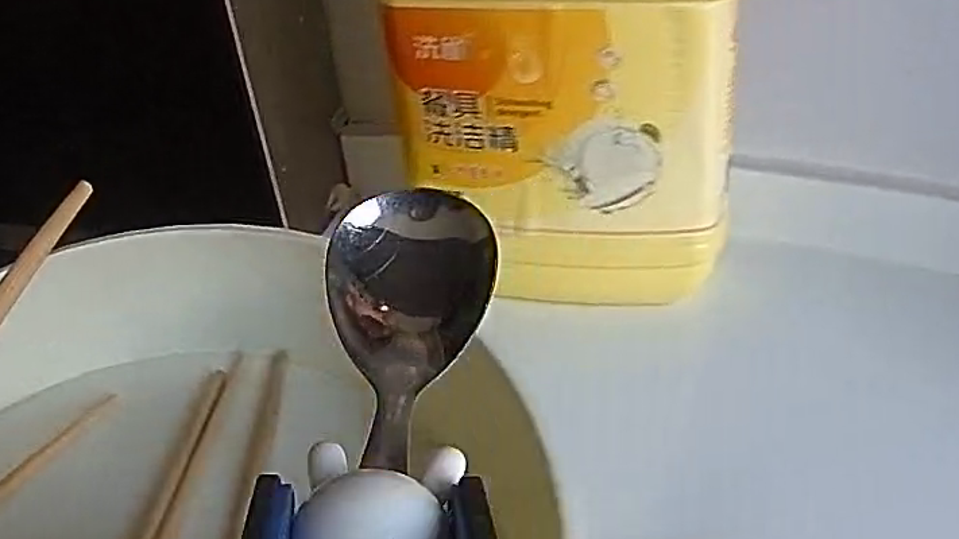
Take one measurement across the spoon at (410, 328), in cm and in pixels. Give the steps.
True size ~ 2.7 cm
Edges: (335, 328), (476, 328)
Size in pixels = 476 - 335 = 141 px
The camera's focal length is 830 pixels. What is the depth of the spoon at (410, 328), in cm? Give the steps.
Depth = focal length * true size / size in pixels = 830 * 2.7 / 141 = 15.9 cm
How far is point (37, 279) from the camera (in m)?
0.316
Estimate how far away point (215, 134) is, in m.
0.381
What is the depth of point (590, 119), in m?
0.294
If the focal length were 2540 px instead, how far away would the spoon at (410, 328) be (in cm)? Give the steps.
Depth = focal length * true size / size in pixels = 2540 * 2.7 / 141 = 48.6 cm
